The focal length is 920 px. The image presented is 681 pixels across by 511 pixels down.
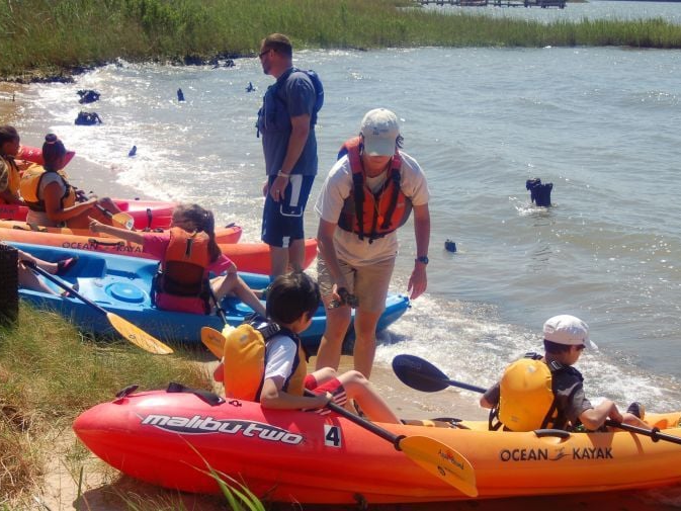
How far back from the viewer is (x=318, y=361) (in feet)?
14.1

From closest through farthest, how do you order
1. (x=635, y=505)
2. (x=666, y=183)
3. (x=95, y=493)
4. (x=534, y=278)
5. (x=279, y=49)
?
(x=95, y=493) → (x=635, y=505) → (x=279, y=49) → (x=534, y=278) → (x=666, y=183)

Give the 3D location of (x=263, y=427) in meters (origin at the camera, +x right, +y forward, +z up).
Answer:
(-0.27, 3.22, -0.60)

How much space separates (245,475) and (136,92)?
15.5 meters

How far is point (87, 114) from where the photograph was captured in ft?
45.5

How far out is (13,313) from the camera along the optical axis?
4185 millimetres

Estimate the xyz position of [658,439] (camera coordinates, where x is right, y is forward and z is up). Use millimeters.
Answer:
(1263, 3666, -732)

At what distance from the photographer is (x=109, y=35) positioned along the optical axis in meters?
20.9

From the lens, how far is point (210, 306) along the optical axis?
528 centimetres

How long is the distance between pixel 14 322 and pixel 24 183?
2402 millimetres

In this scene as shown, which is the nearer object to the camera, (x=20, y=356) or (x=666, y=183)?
(x=20, y=356)

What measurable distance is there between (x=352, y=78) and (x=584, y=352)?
16.7 metres

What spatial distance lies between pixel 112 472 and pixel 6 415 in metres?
0.46

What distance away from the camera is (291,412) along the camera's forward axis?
3289 millimetres

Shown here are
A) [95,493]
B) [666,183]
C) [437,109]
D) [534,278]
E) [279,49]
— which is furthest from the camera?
[437,109]

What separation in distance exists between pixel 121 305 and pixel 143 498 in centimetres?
225

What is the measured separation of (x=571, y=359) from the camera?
3.59m

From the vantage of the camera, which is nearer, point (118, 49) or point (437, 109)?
point (437, 109)

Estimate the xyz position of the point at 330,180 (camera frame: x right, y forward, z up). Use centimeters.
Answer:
(-4, 390, 32)

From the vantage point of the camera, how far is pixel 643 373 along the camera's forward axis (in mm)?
5763

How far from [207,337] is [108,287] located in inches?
73.8

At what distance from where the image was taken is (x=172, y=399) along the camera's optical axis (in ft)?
10.8
